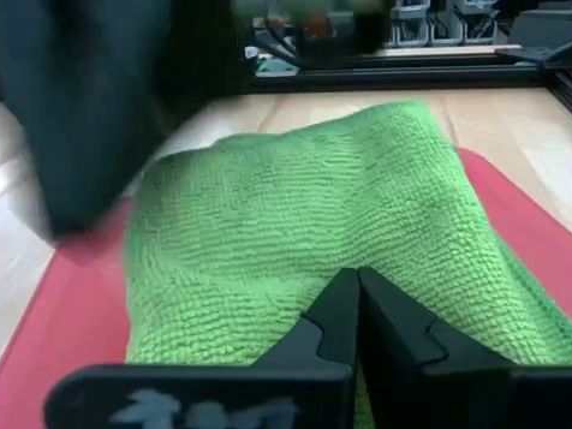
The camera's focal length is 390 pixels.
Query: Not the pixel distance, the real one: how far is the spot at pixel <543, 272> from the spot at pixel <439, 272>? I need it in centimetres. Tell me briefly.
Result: Close to 8.7 centimeters.
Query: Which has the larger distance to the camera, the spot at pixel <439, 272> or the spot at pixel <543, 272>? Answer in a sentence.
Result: The spot at pixel <543, 272> lies farther out.
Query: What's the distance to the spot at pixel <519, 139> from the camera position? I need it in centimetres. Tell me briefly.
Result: 22.9 centimeters, roughly.
